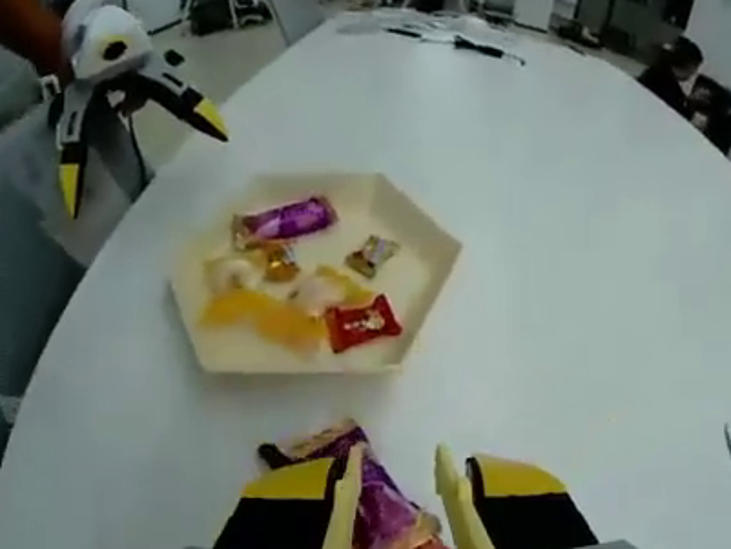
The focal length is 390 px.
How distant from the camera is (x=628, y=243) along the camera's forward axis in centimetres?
35.2

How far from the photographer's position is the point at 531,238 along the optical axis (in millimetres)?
346

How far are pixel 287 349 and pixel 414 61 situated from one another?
29.62 inches

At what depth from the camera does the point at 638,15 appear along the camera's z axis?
11.540 feet

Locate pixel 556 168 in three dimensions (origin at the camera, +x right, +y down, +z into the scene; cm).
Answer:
(24.9, -14.3, 45.1)

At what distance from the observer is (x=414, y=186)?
392 mm

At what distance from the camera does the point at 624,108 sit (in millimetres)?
743

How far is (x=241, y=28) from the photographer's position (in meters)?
4.784

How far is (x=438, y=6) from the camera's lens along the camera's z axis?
428.7cm

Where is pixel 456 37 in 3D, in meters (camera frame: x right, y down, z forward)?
(0.236, -0.669, 0.912)

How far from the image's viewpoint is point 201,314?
9.66 inches

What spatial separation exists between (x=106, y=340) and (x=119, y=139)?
25.2 centimetres

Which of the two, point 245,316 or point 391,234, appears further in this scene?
point 391,234

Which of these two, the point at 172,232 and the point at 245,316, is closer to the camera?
the point at 245,316

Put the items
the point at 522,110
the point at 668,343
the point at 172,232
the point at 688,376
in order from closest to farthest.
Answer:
the point at 688,376 → the point at 668,343 → the point at 172,232 → the point at 522,110

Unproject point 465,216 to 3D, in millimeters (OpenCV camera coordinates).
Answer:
(96, -57, 363)

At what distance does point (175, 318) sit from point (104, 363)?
2.71 inches

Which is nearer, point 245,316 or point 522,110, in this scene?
point 245,316

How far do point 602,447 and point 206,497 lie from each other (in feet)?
0.821

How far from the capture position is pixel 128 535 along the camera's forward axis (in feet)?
0.511

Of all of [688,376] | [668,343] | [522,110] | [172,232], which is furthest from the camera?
[522,110]

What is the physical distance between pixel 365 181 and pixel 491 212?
0.130 m

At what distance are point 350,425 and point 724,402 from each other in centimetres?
32.2
